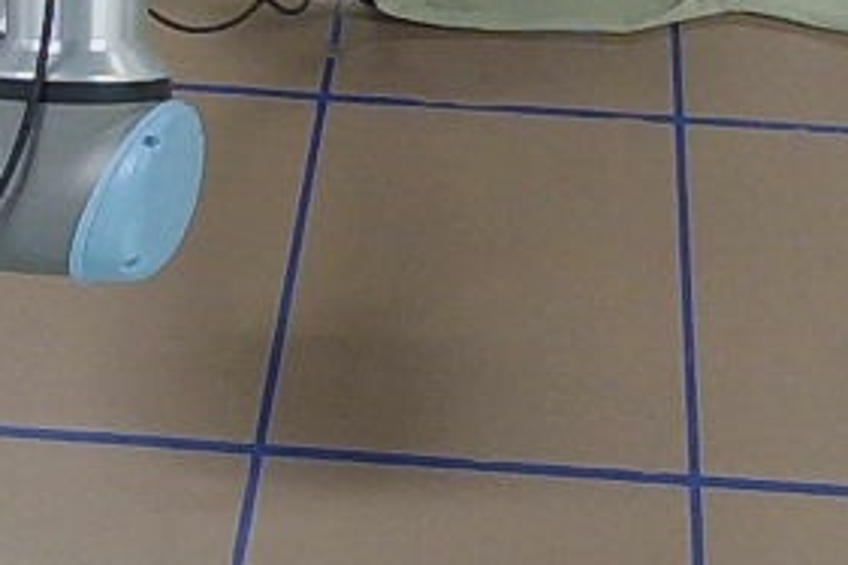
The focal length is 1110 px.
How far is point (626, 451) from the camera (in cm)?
102.4
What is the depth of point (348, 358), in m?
1.075
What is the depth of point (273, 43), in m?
1.304
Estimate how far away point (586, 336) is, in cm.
108.7
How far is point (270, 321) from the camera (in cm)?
109.6
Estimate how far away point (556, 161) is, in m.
1.206
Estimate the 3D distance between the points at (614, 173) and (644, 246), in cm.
9.1
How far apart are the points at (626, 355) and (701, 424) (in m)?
0.095
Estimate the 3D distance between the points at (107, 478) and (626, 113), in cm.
64.9
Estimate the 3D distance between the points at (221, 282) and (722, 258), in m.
0.509
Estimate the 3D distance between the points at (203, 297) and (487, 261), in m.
0.286
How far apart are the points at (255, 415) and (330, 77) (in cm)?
40.6
